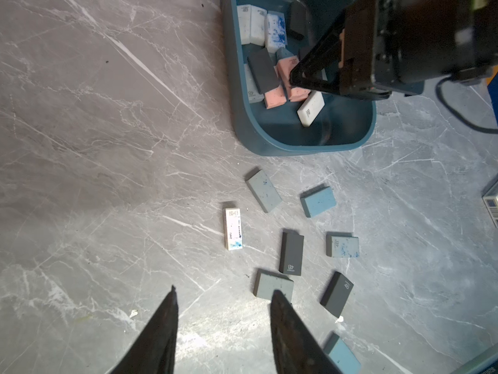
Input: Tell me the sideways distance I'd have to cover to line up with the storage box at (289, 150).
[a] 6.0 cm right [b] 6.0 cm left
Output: [a] 6.0 cm right
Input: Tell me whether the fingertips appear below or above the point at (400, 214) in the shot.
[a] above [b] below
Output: [b] below
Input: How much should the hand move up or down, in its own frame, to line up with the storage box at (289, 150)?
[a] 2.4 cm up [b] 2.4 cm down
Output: [a] 2.4 cm up
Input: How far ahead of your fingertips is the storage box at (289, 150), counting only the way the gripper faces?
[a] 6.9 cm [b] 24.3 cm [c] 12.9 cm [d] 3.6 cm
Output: [c] 12.9 cm
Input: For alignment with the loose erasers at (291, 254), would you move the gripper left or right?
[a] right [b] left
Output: [a] right
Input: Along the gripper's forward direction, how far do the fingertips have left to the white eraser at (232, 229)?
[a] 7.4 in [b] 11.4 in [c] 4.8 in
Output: [c] 4.8 in
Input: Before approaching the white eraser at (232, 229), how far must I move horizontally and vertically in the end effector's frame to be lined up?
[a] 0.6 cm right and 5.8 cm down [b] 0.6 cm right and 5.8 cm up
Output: [a] 0.6 cm right and 5.8 cm down
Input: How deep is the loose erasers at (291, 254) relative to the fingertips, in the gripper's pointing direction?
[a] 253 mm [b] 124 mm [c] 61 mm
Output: [b] 124 mm
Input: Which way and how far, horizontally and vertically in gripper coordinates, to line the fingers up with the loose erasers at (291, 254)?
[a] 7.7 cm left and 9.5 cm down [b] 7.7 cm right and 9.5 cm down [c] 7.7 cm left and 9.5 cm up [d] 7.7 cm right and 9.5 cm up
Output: [b] 7.7 cm right and 9.5 cm down
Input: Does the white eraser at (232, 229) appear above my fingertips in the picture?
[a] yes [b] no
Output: [a] yes
